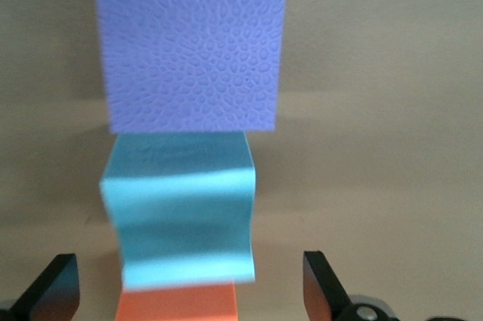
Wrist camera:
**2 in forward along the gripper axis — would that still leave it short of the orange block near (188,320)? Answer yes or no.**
No

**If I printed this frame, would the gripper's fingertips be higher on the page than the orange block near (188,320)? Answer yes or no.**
Yes

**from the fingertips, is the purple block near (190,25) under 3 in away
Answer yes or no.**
No

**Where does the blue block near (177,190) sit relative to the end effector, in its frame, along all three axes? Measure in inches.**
left by 0.1, up by 1.5 and back by 0.9

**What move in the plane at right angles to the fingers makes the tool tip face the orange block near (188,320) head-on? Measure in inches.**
left by 0.1 and down by 1.8

